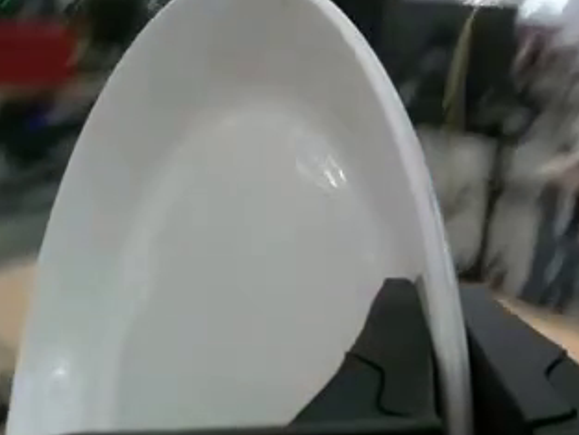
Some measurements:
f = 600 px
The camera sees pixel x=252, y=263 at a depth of 18 cm.
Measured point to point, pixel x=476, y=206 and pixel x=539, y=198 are 60 cm apart.
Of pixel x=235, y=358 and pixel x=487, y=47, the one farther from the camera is pixel x=487, y=47.
